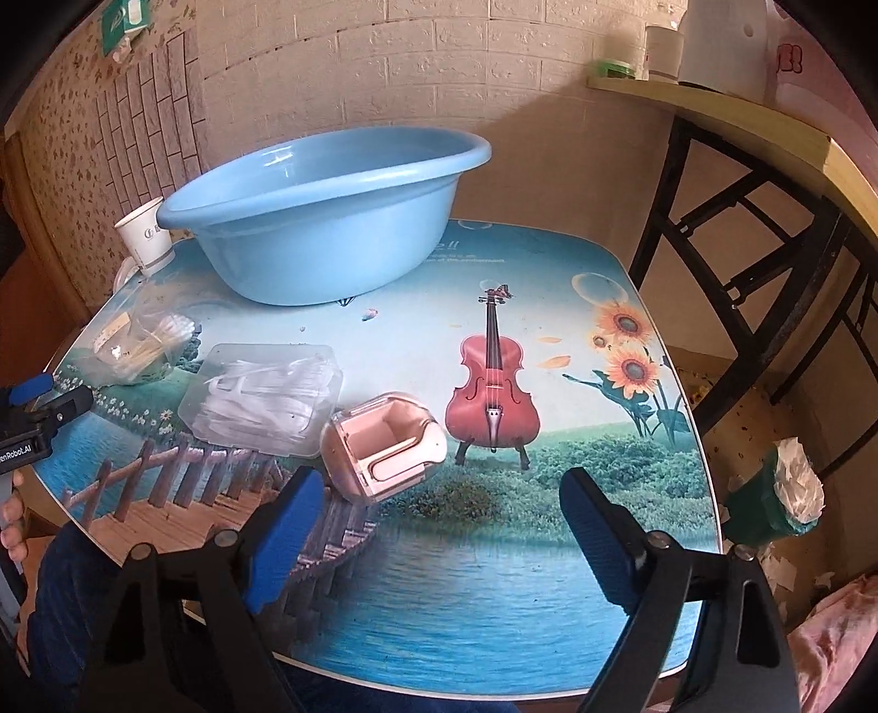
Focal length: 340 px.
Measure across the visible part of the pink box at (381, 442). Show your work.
True size: about 3.8 cm
Edge pixels: (365, 403), (401, 491)
Apparent size = sqrt((401 - 365)^2 + (491 - 403)^2) = 95 px
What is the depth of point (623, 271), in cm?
26.9
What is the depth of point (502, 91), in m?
0.472
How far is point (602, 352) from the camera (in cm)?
19.6
